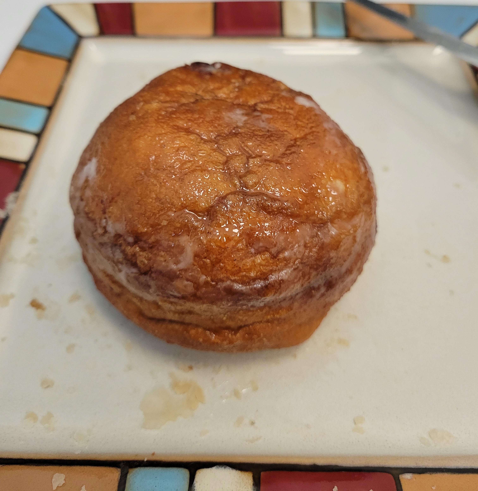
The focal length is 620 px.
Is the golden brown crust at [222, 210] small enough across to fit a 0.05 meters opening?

no

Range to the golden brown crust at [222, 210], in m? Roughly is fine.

0.18 meters or so.

